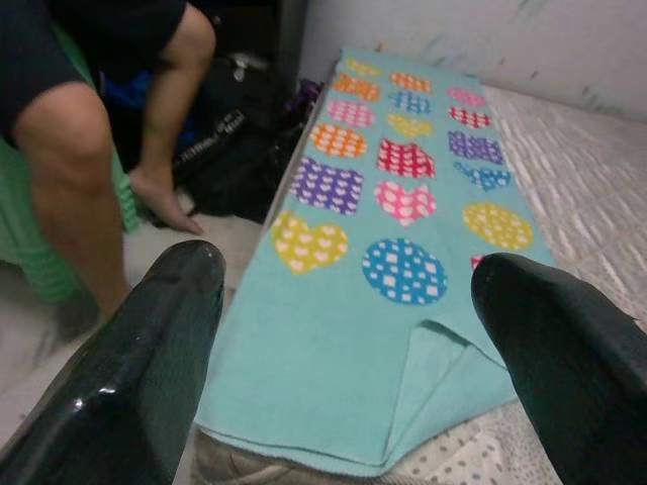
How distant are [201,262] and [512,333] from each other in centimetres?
6.8

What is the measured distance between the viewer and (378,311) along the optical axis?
0.539m

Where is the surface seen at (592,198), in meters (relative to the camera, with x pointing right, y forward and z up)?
(0.580, 0.910, 0.102)

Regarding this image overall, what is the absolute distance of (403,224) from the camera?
0.697 m

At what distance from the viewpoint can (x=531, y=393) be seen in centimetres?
8.0

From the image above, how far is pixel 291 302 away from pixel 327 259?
0.330 feet

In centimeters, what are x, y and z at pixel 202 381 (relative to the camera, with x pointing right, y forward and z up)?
(-2.8, 8.9, -3.0)

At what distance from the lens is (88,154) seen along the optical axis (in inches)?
21.89

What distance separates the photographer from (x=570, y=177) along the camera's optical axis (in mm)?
973

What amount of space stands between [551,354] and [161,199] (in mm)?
1140

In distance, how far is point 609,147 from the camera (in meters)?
1.188

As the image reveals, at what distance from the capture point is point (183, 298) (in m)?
0.073

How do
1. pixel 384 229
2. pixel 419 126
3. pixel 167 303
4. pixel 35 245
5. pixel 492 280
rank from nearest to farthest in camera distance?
1. pixel 167 303
2. pixel 492 280
3. pixel 384 229
4. pixel 35 245
5. pixel 419 126

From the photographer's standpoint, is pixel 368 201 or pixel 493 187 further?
pixel 493 187

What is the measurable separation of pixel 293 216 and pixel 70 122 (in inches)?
12.89

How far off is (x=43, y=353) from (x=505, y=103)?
1.404 metres

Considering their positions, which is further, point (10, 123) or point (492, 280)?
point (10, 123)

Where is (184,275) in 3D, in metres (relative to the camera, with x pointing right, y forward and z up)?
(-0.028, 0.079, -0.006)

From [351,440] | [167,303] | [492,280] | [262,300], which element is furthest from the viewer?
[262,300]

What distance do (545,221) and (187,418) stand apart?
845 mm

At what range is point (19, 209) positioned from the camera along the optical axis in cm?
78.0

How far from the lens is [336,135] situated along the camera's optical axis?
0.881 m

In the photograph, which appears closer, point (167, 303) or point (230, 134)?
point (167, 303)
